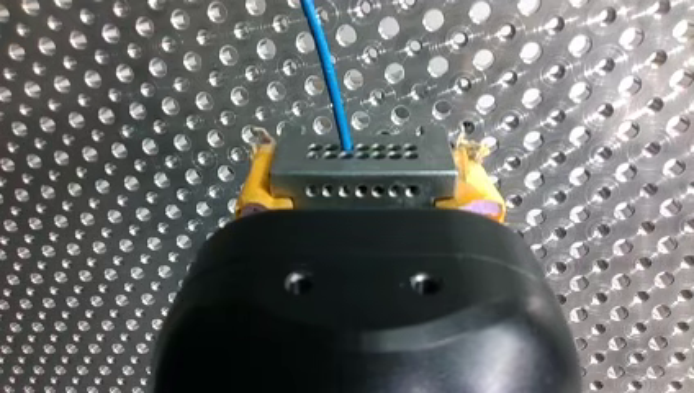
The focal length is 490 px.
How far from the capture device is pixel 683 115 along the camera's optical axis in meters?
0.215

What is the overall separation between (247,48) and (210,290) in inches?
7.41

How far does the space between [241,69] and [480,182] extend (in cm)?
15.8

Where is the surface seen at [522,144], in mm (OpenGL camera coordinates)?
(84, 27, -233)

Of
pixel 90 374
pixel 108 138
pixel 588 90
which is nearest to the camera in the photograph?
pixel 588 90

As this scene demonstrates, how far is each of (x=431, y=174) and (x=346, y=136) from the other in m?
0.027

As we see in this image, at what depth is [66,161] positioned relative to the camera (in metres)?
0.292

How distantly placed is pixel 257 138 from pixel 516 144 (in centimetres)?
13.0

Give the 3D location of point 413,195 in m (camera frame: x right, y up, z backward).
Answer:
(0.017, 0.002, -0.127)

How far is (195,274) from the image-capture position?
0.276 feet

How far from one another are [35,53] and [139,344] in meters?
0.197

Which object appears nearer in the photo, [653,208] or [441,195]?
[441,195]

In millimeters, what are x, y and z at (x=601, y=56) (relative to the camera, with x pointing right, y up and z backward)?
(110, 62, -211)

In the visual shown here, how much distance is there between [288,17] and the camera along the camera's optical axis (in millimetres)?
230

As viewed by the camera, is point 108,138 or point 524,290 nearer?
point 524,290

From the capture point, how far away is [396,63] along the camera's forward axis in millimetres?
229

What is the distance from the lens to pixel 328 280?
0.247 feet

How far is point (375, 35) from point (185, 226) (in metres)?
0.157

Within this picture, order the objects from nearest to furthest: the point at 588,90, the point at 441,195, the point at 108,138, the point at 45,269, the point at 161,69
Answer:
1. the point at 441,195
2. the point at 588,90
3. the point at 161,69
4. the point at 108,138
5. the point at 45,269

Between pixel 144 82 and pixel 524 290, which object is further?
pixel 144 82

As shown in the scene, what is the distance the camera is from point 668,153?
0.729ft

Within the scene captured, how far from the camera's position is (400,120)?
9.46 inches

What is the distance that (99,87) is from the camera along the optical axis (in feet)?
0.870
